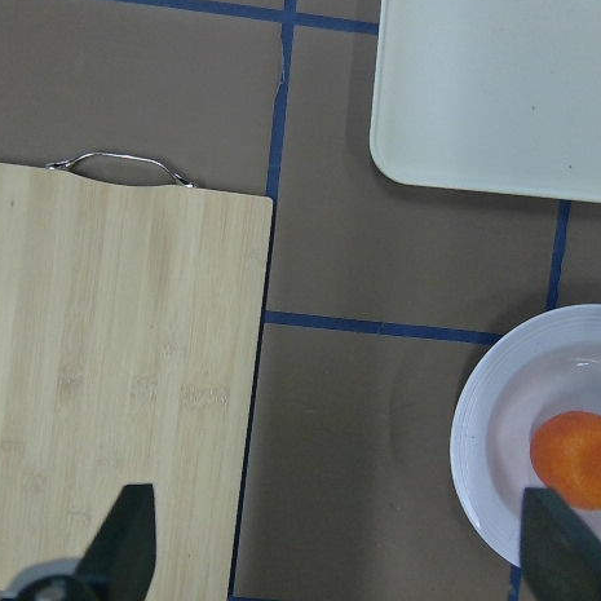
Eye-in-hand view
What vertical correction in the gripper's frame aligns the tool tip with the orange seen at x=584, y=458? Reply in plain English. The gripper's vertical error to the orange seen at x=584, y=458, expressed in its own frame, is 93 mm down.
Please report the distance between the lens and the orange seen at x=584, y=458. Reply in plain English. Along the camera's viewing axis, the orange seen at x=584, y=458 is 437 mm out.
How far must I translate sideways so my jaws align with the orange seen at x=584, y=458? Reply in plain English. Measured sideways from the fingers, the position of the orange seen at x=584, y=458 is 207 mm right.
